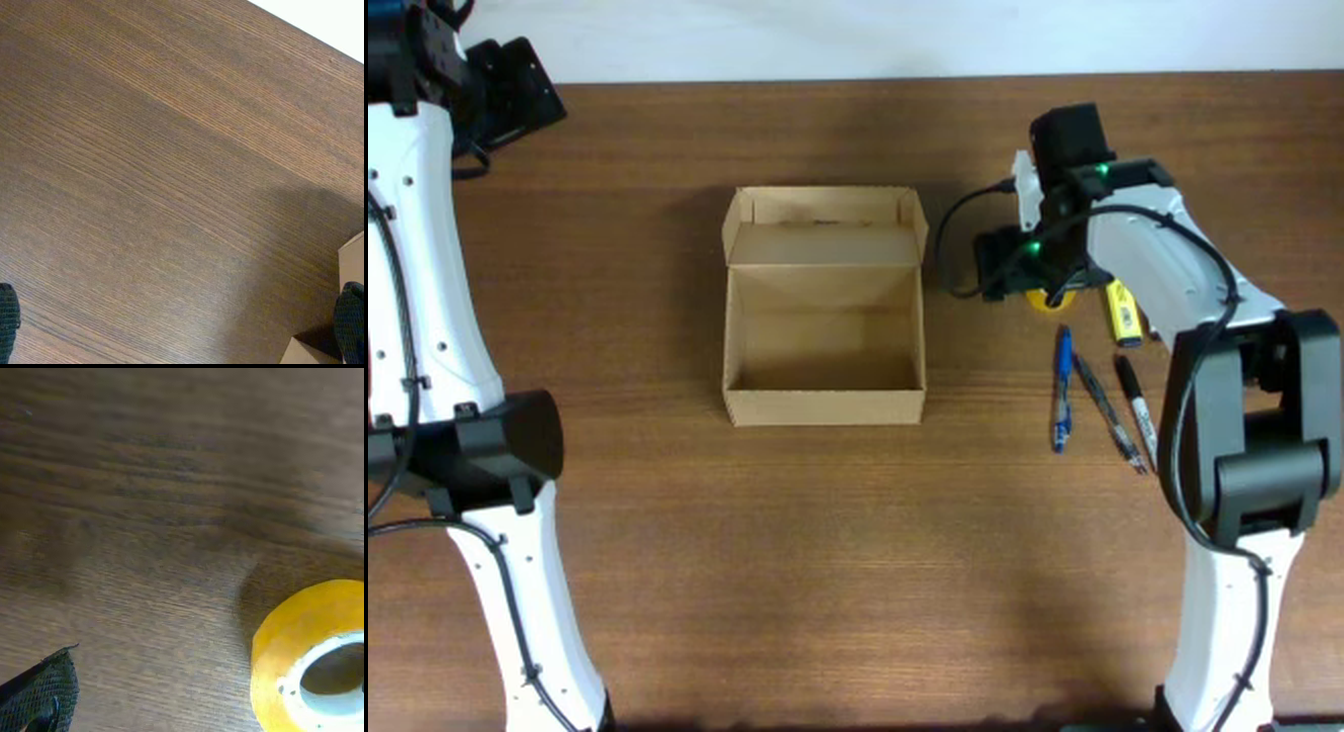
Do you know how far the fingertips are from the yellow tape roll located at (346,656)?
=> 4.8 cm
